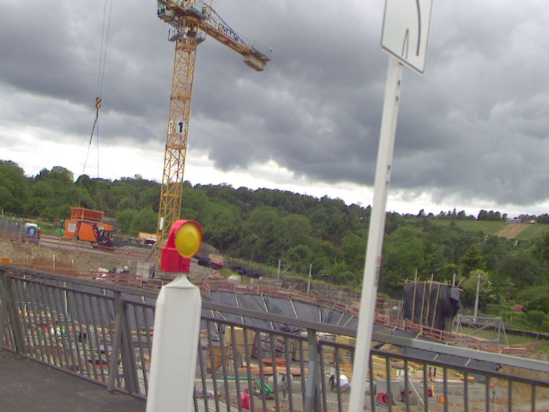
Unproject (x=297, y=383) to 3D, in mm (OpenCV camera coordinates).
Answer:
(1404, 11047, 41182)

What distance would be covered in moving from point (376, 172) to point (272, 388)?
34.3 m

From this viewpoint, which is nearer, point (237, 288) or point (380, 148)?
point (380, 148)

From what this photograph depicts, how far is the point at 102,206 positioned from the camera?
188ft

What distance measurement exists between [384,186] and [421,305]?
61761 millimetres

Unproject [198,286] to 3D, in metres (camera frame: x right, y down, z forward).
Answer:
(-0.44, 0.45, 3.65)

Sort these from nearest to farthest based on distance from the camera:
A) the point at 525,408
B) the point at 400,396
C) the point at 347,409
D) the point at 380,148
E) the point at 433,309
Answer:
1. the point at 380,148
2. the point at 347,409
3. the point at 400,396
4. the point at 525,408
5. the point at 433,309

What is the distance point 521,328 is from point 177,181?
151 ft

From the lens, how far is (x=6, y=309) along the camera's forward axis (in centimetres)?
711

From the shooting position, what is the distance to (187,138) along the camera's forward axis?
6681cm

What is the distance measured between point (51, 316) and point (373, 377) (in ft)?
138

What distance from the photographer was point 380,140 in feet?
11.1

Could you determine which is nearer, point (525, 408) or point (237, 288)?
point (525, 408)

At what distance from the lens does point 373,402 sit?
38.4m

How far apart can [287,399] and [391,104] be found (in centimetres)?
3423

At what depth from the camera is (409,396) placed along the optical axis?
39640 millimetres

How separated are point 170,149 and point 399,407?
3883cm

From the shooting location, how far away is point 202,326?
12.1ft

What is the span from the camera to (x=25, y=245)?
61.9m

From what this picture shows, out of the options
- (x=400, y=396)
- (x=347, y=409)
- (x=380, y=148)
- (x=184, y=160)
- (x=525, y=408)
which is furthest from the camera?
(x=184, y=160)

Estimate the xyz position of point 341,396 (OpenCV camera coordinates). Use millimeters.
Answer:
(3983, 11192, 39004)

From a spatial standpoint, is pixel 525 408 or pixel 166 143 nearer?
pixel 525 408

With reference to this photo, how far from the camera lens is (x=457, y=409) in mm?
38994
